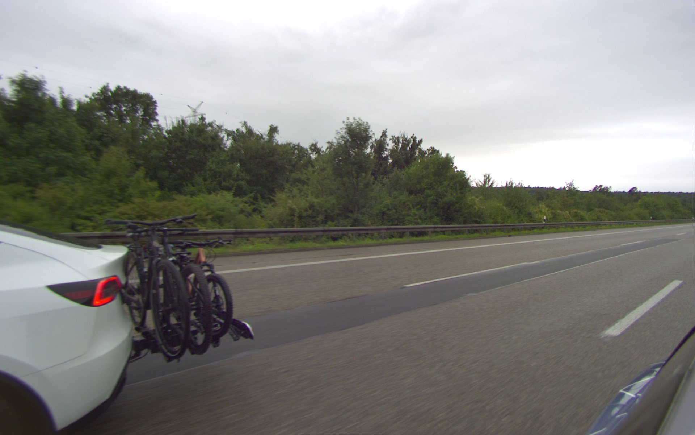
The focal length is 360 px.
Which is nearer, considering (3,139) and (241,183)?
(3,139)

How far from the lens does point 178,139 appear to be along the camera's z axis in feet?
132

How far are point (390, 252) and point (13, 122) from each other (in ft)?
57.1

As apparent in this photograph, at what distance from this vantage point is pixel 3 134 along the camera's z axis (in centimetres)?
1503

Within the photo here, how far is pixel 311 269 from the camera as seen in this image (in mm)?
9476

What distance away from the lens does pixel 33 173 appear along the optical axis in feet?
48.9

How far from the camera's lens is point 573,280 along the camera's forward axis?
8.08m

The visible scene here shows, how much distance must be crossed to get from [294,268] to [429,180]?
61.3 feet

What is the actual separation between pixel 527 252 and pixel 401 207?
1145 cm

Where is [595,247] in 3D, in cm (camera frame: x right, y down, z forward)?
(1152, 151, 1638)

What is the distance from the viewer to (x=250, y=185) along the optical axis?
48.5 m

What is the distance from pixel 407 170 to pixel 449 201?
12.8 feet

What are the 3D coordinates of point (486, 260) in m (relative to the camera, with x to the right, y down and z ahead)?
(4.54, 1.44, 11.35)

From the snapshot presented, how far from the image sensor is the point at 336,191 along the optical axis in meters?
24.8

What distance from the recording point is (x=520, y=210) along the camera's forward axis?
36.2 m

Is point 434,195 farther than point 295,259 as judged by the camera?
Yes

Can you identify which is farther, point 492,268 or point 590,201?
point 590,201

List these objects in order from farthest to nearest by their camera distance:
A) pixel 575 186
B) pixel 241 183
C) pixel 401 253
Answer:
pixel 575 186 > pixel 241 183 > pixel 401 253

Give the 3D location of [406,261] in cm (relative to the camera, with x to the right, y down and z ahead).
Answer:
(197, 143, 1106)

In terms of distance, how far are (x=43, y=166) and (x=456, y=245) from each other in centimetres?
1851

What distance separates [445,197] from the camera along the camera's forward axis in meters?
25.5

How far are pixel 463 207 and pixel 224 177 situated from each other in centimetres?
2616

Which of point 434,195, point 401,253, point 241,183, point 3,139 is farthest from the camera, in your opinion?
point 241,183
